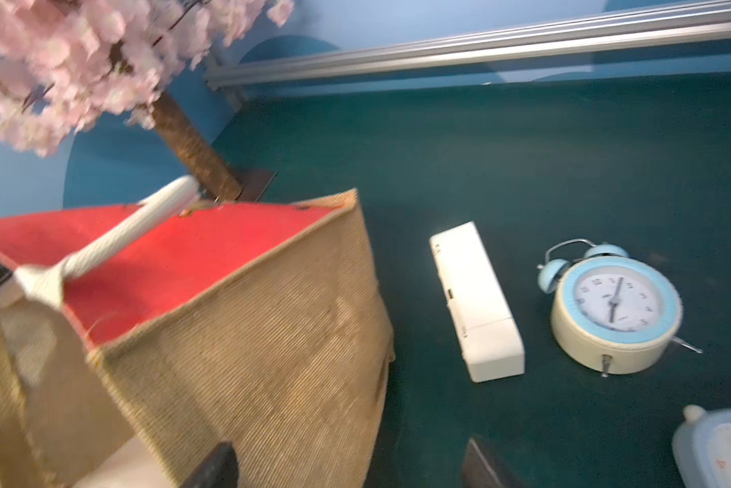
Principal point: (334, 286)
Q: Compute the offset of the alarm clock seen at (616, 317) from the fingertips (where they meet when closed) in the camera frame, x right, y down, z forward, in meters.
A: (0.232, -0.021, 0.190)
